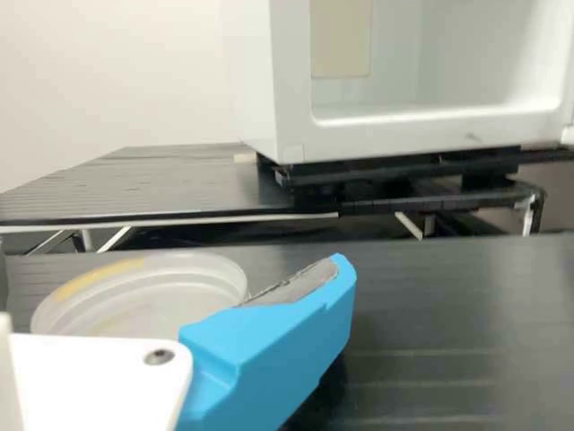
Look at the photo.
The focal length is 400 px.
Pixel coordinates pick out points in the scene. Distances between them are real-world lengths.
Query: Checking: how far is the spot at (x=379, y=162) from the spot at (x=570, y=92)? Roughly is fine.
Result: The distance is about 19 centimetres.
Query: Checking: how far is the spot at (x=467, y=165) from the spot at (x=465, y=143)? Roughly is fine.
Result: The distance is about 2 centimetres.
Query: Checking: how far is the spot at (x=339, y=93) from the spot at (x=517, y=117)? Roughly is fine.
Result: The distance is about 27 centimetres.
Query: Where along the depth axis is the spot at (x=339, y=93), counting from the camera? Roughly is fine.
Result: 60 centimetres or so.
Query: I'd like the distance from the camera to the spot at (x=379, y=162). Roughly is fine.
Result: I'd estimate 39 centimetres.
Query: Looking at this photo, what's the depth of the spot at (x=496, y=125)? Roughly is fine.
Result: The depth is 39 centimetres.
